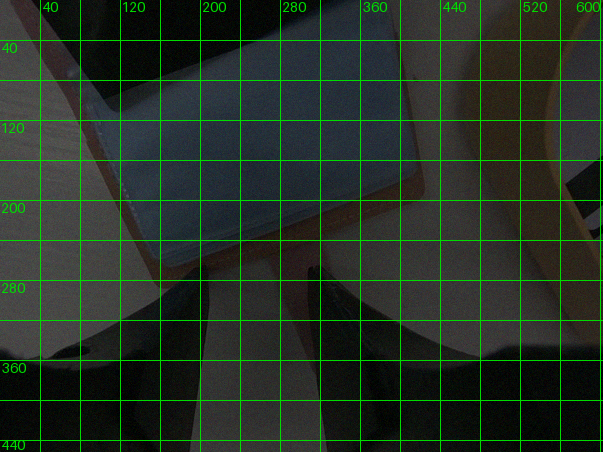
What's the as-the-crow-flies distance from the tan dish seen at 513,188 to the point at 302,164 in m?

0.071

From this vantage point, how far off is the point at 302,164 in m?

0.132

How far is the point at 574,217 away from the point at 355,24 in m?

0.084

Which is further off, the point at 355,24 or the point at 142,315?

point at 355,24

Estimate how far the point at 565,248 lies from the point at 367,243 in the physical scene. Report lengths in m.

0.064

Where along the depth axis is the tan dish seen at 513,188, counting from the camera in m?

0.142

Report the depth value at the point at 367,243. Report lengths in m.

0.161

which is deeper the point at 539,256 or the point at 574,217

point at 539,256

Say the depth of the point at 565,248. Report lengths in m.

0.141

